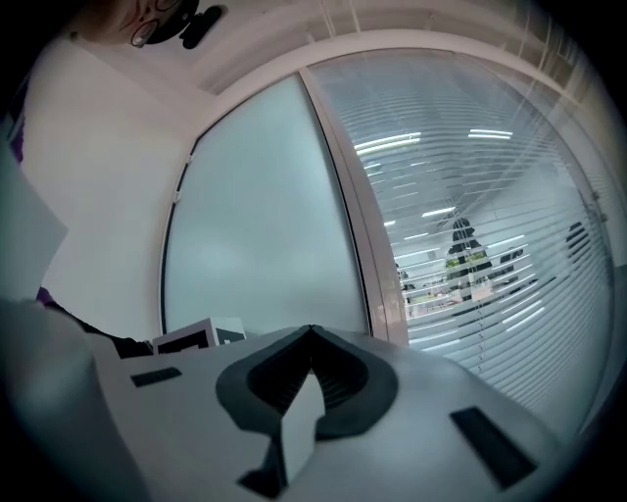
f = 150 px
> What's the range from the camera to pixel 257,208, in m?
0.398 m
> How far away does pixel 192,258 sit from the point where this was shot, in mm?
498 mm
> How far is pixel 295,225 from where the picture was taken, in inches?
13.4 in
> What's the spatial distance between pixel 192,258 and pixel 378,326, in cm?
66.3 cm
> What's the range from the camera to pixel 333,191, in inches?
12.6 in
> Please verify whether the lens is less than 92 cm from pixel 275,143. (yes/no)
yes
